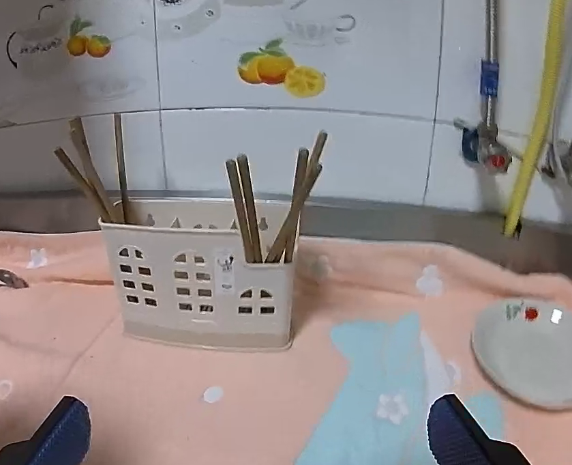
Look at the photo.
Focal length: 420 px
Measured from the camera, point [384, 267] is 52 cm away.
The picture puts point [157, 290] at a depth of 41 cm.
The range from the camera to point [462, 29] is 41 cm.
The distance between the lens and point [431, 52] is 43 cm.
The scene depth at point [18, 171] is 54 cm.
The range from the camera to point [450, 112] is 46 cm.
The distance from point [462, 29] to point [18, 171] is 63 cm.
